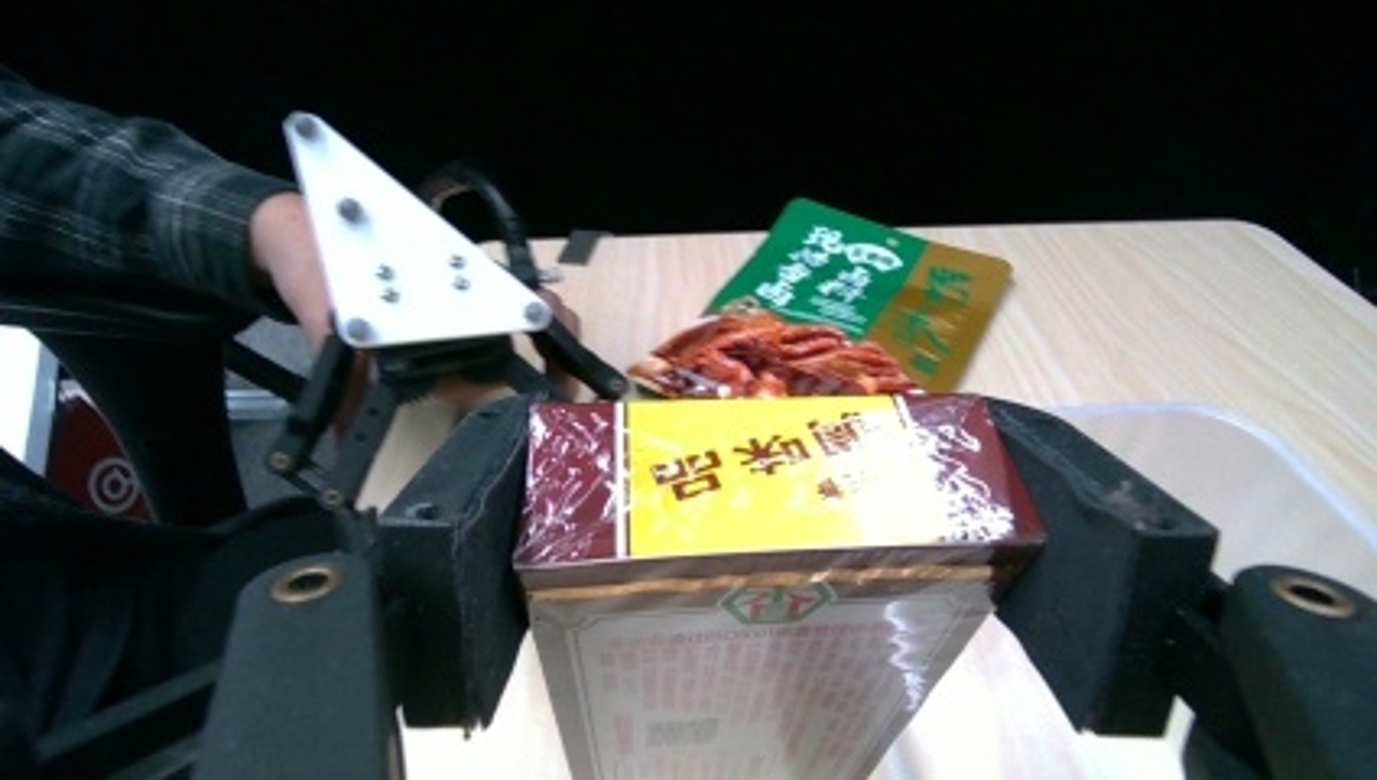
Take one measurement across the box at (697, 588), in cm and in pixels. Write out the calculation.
True span: about 5.6 cm
Endpoints: (527, 588), (1001, 588)
Span in pixels = 1001 - 527 = 474 px
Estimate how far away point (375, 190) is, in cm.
21.3
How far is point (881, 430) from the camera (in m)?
0.088
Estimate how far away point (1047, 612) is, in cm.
7.9
